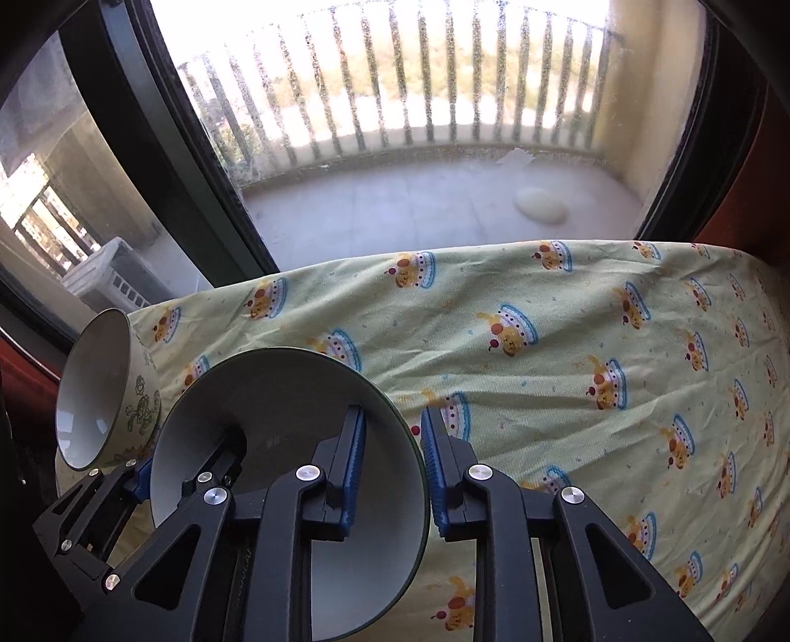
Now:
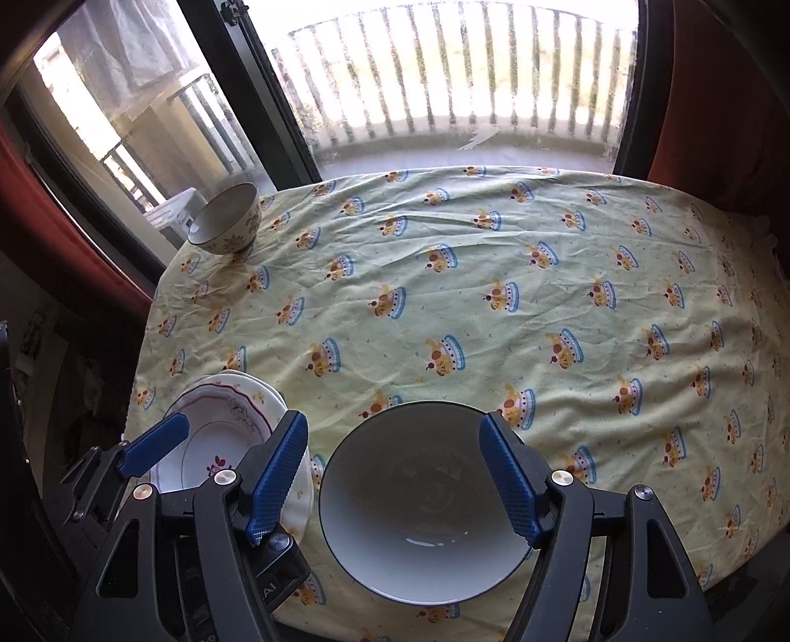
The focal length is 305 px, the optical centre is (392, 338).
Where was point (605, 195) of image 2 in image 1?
[705, 288]
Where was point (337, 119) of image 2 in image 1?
[280, 141]
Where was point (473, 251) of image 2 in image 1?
[600, 471]
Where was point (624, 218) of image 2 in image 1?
[728, 325]
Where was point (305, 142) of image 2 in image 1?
[232, 185]
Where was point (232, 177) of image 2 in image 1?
hidden
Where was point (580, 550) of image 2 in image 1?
on the gripper
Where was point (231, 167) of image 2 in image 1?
hidden
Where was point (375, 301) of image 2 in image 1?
[445, 612]
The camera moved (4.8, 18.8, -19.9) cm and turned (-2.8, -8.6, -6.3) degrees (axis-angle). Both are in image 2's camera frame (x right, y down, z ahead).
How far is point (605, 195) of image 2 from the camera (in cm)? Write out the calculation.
Same point in image 1: (705, 288)
Lens distortion: too large to triangulate
Depth ≈ 33.1 cm
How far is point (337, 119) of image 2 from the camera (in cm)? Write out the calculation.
Same point in image 1: (280, 141)
Lens distortion: too large to triangulate
Depth ≈ 51.8 cm
